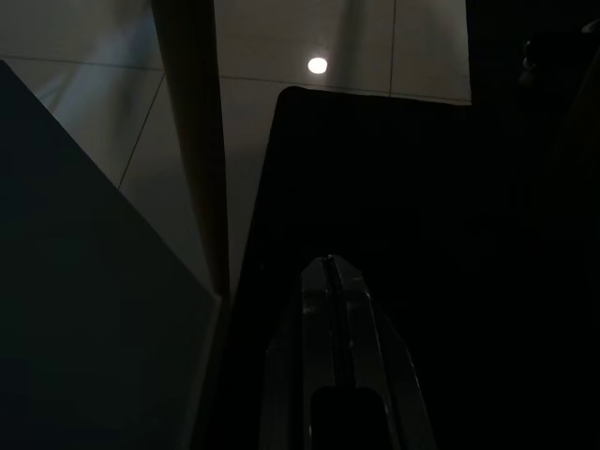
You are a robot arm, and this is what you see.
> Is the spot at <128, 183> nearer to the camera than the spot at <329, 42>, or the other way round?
The spot at <128, 183>
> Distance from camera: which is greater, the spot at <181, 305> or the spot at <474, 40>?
The spot at <474, 40>
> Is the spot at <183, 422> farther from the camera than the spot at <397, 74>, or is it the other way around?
The spot at <397, 74>
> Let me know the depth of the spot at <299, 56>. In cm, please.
102.6 cm
